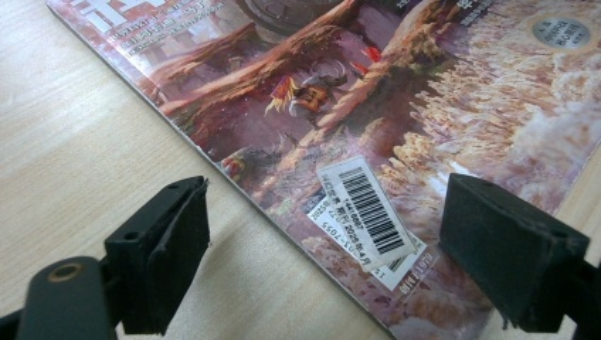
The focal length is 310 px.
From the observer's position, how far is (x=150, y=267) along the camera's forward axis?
0.061m

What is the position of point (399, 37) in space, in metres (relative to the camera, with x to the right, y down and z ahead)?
(0.049, -0.066, 0.152)

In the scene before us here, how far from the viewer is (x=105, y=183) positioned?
0.123 meters

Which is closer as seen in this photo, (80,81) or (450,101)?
(450,101)

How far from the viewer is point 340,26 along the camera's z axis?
6.23 inches

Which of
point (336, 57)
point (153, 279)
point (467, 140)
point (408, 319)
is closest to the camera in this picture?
point (153, 279)

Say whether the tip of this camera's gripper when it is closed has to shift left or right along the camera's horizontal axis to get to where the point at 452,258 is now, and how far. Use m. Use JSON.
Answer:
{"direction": "right", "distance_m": 0.037}

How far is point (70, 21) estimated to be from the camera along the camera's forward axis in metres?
0.167

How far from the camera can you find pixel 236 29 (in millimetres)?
159

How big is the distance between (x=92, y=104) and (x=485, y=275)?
169 mm

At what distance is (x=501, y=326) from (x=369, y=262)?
4.3 centimetres

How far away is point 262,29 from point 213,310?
5.24 inches

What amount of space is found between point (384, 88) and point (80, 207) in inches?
5.26

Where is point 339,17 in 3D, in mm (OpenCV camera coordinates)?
(21, -81, 162)

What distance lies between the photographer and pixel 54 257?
0.355 feet

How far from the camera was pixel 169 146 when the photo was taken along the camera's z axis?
13.1 centimetres

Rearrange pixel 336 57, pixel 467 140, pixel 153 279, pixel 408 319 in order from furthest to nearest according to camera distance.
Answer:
pixel 336 57, pixel 467 140, pixel 408 319, pixel 153 279

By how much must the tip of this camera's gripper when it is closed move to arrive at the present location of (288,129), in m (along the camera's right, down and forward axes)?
(-0.014, -0.024, 0.012)

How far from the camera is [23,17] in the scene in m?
0.181

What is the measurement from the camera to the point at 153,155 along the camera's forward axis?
12.9 centimetres

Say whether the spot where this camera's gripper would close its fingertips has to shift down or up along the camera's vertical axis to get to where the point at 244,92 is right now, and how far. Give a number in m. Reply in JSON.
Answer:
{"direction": "up", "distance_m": 0.042}

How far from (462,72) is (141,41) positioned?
0.158 m

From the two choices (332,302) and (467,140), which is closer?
(332,302)

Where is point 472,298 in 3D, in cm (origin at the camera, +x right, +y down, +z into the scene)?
(5.4, 4.0, 9.5)

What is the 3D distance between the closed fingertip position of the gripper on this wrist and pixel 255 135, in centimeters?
3.7

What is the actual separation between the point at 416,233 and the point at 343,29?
0.109 metres

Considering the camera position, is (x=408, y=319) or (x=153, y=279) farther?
(x=408, y=319)
